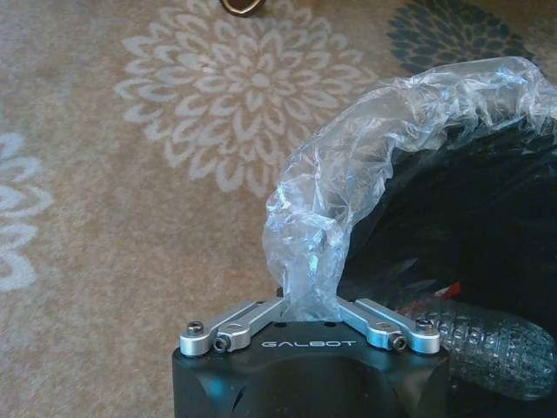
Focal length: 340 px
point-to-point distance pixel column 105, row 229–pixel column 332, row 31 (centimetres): 56.0
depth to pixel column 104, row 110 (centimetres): 51.0
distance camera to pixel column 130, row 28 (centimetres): 57.9
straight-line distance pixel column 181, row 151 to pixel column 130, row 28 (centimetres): 25.9
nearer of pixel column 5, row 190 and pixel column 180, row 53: pixel column 5, row 190
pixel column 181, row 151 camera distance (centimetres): 50.9
